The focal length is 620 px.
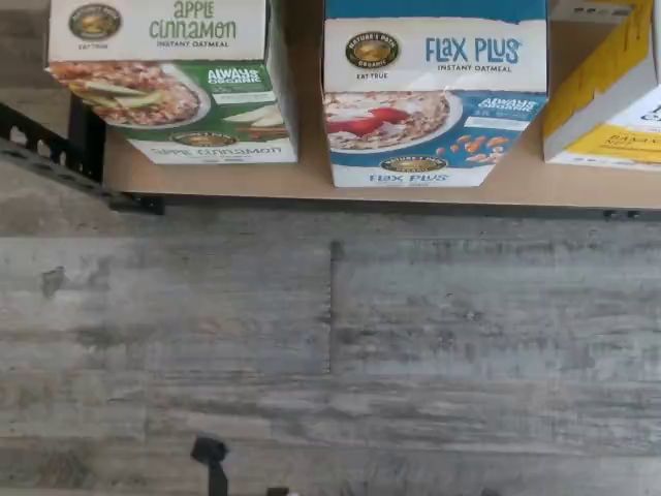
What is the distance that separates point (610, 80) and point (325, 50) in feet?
0.62

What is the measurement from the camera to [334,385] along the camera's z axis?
60.5cm

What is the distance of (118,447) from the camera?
2.005 feet

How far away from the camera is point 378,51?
0.34 meters

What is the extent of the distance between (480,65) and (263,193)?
0.26 meters

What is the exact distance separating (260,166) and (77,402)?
0.30m

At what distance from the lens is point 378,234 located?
2.021 feet

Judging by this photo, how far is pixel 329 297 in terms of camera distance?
0.61m

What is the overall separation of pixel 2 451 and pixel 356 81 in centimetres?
52.2

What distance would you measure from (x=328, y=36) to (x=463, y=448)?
16.25 inches

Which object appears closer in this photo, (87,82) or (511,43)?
(511,43)

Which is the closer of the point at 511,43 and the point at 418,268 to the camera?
the point at 511,43

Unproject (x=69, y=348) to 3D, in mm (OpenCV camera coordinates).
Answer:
(-267, 88, 620)

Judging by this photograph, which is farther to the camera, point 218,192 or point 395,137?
point 218,192

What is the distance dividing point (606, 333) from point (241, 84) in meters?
0.43

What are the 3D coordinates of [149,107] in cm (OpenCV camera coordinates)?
(-12.2, -9.7, 40.0)

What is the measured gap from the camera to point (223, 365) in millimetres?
612

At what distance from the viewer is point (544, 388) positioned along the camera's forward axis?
598 mm

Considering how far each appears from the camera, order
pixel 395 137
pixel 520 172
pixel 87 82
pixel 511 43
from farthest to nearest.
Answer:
1. pixel 520 172
2. pixel 395 137
3. pixel 87 82
4. pixel 511 43

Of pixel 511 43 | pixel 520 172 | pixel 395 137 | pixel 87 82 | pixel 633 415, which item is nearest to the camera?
pixel 511 43

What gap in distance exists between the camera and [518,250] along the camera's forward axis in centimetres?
61.0

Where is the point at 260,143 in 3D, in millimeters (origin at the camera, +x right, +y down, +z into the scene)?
(-60, -89, 476)

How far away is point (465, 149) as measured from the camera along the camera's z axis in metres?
0.43
